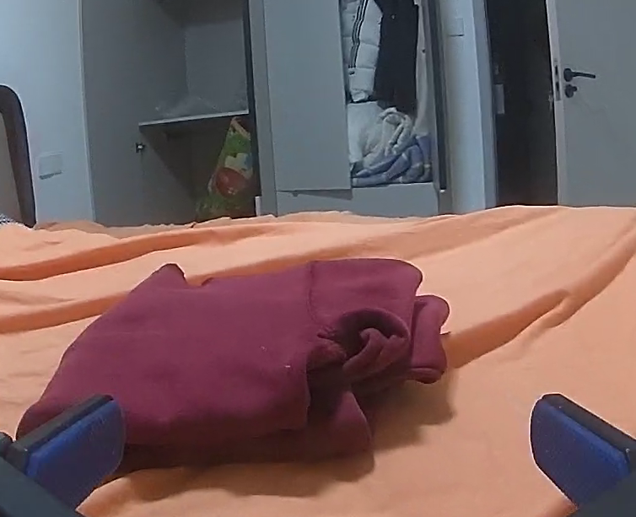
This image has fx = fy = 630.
depth to the spot at (361, 313): 36.0 cm
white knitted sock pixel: no white knitted sock visible
true distance the spot at (249, 318) to the spot at (306, 315): 3.9 cm
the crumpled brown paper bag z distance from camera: not in the image
